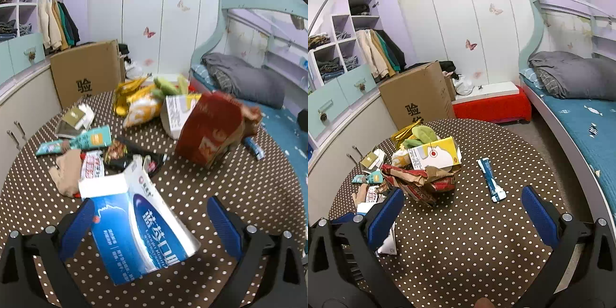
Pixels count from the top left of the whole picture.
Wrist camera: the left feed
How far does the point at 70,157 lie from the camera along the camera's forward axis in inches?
6.69

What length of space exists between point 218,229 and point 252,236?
0.102 ft

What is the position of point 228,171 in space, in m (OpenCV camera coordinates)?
(0.110, 0.025, 0.193)

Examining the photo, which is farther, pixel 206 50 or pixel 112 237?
pixel 206 50

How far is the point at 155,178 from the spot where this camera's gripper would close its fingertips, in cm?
5.5

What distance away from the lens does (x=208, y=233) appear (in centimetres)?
13.5

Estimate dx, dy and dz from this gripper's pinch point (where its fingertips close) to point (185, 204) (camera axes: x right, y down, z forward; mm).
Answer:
(40, 19, 30)

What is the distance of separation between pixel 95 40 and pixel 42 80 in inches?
33.47

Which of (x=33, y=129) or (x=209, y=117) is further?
(x=33, y=129)

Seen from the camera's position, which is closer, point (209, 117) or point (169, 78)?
point (209, 117)

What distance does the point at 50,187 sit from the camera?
0.163 meters

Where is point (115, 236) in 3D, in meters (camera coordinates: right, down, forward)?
(-0.036, 0.077, 0.118)

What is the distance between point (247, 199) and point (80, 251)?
21.4cm

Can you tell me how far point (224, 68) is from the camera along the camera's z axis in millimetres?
1042

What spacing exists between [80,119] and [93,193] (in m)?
0.146

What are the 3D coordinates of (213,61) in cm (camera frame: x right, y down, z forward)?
(60.9, -94.3, 117.9)

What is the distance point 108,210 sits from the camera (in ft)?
0.434

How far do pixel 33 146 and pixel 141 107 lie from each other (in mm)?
227

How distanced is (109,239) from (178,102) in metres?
0.200

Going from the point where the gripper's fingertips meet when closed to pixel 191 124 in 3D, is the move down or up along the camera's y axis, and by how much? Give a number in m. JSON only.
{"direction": "up", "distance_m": 0.072}

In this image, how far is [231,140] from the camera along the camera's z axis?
0.137 metres

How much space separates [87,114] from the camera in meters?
0.243

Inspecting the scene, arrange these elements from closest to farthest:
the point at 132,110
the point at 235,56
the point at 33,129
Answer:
the point at 132,110 → the point at 33,129 → the point at 235,56

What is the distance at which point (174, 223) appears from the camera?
111 mm

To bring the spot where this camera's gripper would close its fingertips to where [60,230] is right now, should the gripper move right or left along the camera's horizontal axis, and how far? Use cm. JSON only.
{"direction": "left", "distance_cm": 5.0}

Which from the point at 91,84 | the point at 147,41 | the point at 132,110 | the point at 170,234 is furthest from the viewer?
the point at 147,41

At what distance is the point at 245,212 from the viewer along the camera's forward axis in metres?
0.151
